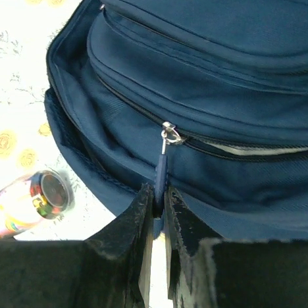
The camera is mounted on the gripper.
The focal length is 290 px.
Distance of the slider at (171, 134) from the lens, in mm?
163 mm
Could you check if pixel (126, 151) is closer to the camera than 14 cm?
No
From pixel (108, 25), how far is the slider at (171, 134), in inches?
3.7 in
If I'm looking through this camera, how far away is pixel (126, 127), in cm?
18.4 cm
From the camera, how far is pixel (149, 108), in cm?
16.7 cm
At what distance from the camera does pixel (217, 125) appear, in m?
0.141 m
